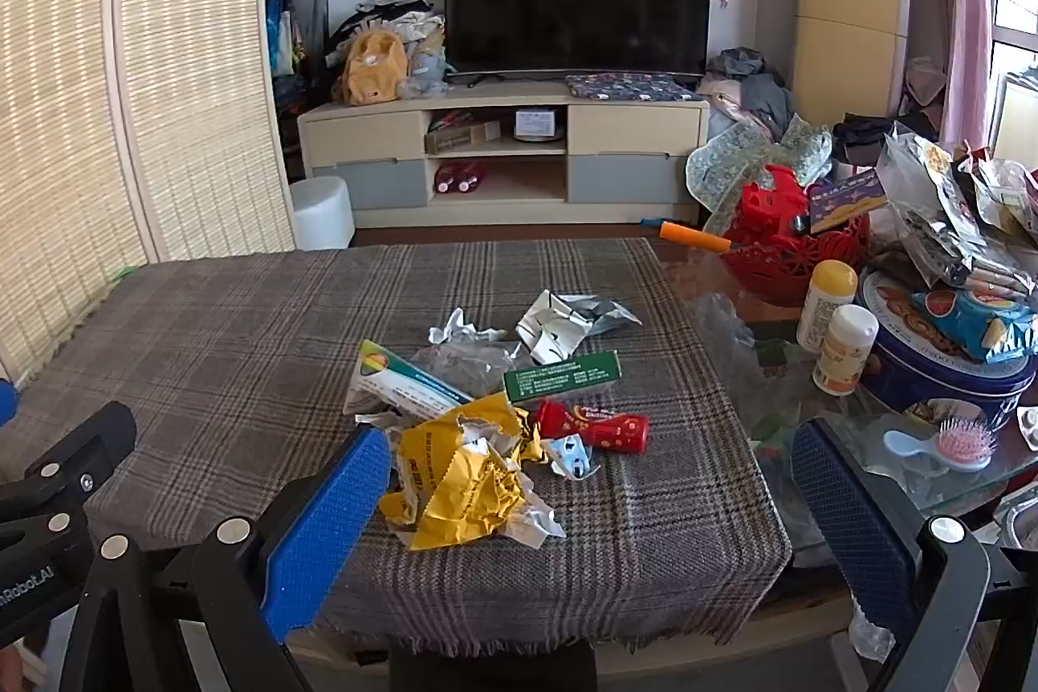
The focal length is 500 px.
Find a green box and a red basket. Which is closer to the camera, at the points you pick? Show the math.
Green box: pixel (563, 375), depth ≈ 39.0 cm
Red basket: pixel (790, 237), depth ≈ 55.0 cm
Compare the depths: 39.0 < 55.0
Closer to the camera: green box
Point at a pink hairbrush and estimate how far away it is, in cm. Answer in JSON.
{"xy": [966, 441], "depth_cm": 35.1}
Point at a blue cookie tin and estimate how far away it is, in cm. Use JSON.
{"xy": [942, 357], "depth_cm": 39.1}
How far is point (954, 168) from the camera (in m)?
0.52
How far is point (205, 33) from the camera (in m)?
0.80
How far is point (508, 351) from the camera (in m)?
0.42
